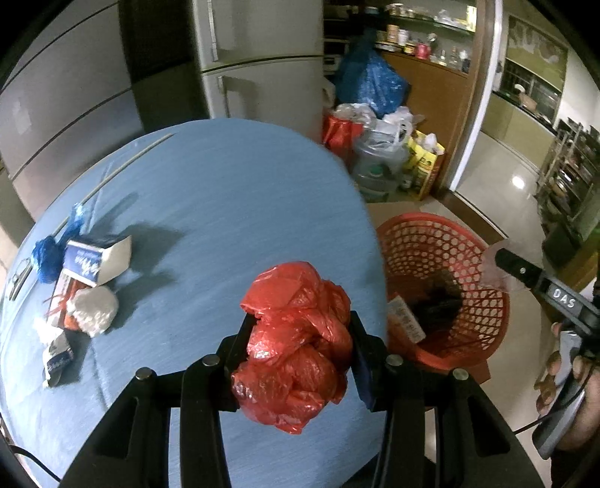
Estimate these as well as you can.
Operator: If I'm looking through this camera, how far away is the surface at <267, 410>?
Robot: 66 millimeters
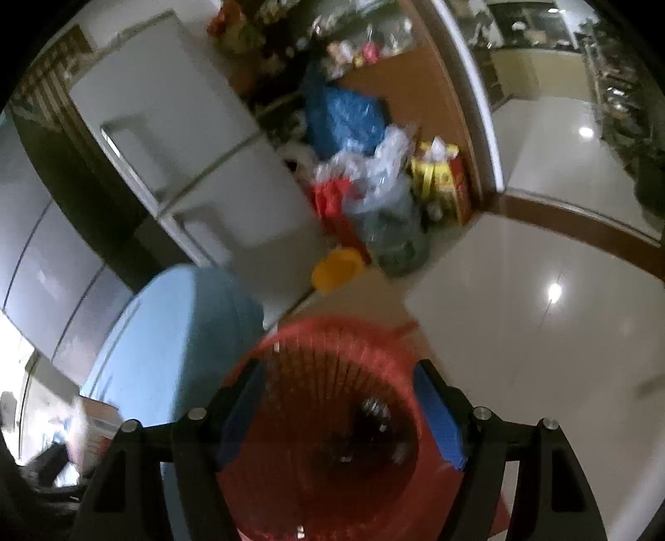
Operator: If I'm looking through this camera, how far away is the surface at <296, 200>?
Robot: 996 millimeters
